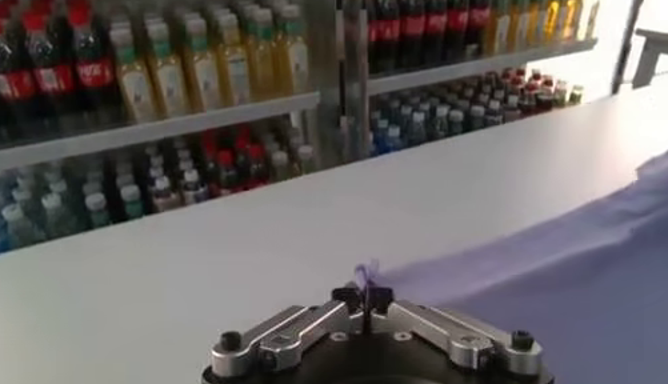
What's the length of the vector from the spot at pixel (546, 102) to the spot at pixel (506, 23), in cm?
31.0 cm
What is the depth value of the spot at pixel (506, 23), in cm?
123.2 cm
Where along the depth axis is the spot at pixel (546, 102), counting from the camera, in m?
1.389 m
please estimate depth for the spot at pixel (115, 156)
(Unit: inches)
44.7 in
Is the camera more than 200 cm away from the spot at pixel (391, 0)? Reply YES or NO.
NO
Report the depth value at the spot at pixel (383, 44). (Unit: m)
1.110 m
